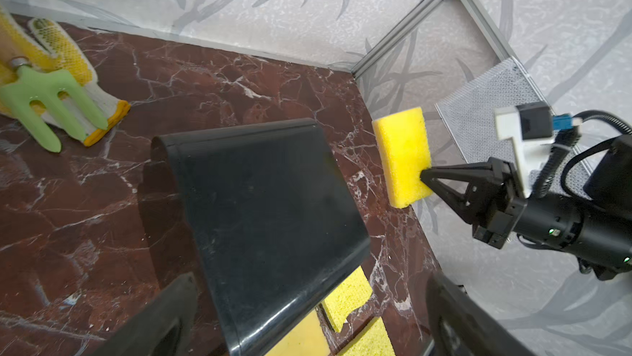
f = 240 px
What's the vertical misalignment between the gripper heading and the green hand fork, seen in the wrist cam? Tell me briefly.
Offset is 1.7 centimetres up.
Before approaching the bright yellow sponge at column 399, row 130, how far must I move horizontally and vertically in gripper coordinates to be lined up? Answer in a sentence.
It's 11.8 centimetres to the right and 3.7 centimetres down in the gripper's frame.
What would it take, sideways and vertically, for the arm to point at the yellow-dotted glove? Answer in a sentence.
Move the gripper 33.2 centimetres to the left and 4.1 centimetres up.
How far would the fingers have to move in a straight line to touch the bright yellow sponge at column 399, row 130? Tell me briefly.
I'd put it at 26.4 centimetres.
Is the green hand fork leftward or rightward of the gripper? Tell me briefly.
Confirmed: left.
